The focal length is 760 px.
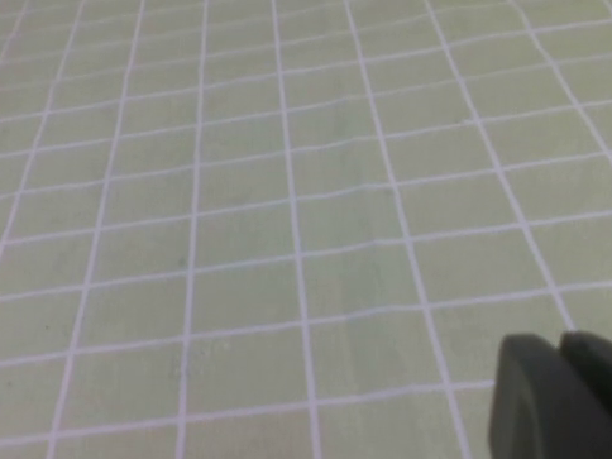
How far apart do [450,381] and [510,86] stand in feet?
0.72

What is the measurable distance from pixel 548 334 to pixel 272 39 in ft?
1.04

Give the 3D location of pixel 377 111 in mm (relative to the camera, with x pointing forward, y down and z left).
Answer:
(453, -69, -41)

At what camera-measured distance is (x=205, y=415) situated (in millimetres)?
299

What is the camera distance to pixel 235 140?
45.1 cm

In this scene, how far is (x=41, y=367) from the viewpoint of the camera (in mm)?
332

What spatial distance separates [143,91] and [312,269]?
0.736ft

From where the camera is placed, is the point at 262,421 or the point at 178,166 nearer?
the point at 262,421

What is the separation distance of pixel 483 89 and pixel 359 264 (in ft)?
0.53

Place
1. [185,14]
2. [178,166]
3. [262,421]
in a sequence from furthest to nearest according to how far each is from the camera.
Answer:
[185,14] → [178,166] → [262,421]

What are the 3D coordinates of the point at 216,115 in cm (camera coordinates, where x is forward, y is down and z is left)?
(47.7, -7.1, 5.5)

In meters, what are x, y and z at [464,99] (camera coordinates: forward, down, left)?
(0.450, -0.075, -0.091)

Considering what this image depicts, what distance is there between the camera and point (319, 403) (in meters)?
0.30

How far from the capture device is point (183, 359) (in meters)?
0.32

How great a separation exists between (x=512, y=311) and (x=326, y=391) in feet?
0.28

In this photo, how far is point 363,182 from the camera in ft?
1.32

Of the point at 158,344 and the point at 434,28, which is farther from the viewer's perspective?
the point at 434,28

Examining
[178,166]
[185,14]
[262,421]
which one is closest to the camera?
[262,421]

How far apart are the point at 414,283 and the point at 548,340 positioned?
0.06 metres

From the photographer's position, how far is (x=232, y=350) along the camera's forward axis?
32.4 centimetres

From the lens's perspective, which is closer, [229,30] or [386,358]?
[386,358]

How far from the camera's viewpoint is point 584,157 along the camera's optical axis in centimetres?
39.2

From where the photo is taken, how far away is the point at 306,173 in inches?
16.40
